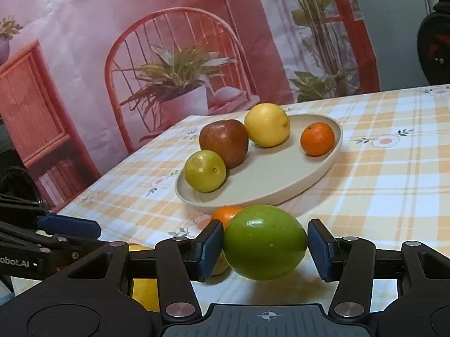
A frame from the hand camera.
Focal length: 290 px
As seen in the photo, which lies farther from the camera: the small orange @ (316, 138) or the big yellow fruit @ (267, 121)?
big yellow fruit
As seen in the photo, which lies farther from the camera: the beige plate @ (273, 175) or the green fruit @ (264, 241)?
beige plate
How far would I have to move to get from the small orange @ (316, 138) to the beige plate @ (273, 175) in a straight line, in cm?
6.0
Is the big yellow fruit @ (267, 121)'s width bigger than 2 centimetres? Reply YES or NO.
YES.
